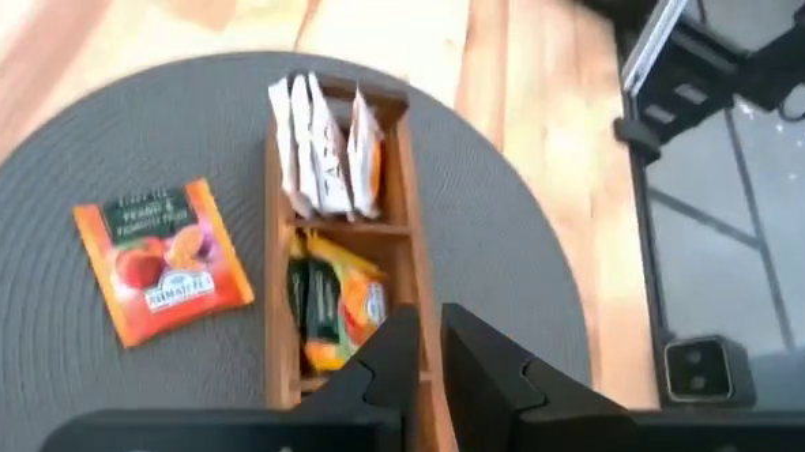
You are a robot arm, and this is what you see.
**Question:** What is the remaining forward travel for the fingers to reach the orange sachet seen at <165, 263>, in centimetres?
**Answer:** 11.3 cm

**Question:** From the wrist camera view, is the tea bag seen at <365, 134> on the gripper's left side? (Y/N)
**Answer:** Y

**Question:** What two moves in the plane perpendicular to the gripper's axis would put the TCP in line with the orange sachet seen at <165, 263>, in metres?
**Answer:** left: 0.127 m, down: 0.028 m

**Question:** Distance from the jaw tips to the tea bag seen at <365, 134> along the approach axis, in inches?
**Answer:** 5.6 in

